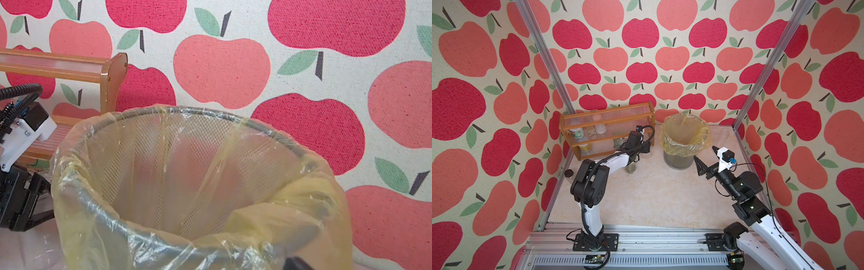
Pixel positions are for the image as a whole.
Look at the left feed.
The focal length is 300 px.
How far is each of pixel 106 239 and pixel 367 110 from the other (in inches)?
20.39

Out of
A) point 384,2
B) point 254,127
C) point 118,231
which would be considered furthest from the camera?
point 384,2

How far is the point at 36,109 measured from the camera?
32.8 centimetres

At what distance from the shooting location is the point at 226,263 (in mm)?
196

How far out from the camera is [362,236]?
2.198 ft

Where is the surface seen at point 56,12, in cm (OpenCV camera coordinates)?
(-38.5, -28.2, 65.2)

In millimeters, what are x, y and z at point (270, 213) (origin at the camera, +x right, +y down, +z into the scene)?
(34, 51, 237)

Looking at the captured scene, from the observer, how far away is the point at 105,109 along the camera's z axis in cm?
41.2

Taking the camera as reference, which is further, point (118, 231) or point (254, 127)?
point (254, 127)

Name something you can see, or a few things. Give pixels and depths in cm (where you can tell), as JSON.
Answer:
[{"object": "yellow bag", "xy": [189, 209], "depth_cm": 43.4}, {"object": "short clear jar", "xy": [41, 251]}]

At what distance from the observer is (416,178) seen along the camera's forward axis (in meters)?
0.618

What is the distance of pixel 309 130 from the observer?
2.062 feet

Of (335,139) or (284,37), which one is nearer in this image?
(284,37)

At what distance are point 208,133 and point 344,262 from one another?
203 mm

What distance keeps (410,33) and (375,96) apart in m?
0.101

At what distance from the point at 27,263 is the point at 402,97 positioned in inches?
25.95

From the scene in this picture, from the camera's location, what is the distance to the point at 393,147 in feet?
2.000

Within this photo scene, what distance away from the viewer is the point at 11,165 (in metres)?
0.317
